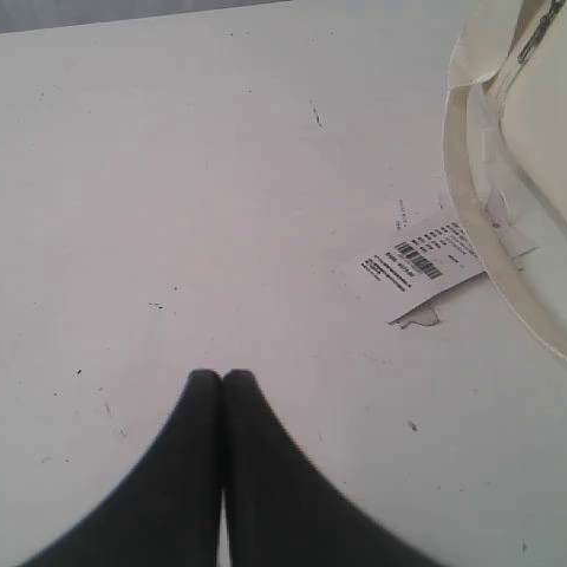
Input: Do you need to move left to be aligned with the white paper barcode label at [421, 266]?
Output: no
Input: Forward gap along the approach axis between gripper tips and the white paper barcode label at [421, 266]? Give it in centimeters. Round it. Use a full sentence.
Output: The forward distance from the fingertips along the tool axis to the white paper barcode label at [421, 266] is 21cm.
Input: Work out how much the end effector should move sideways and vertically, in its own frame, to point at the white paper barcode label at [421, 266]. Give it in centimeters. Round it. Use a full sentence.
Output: Aligning the claw with the white paper barcode label at [421, 266] in the gripper's own frame takes 12cm to the right and 5cm down.
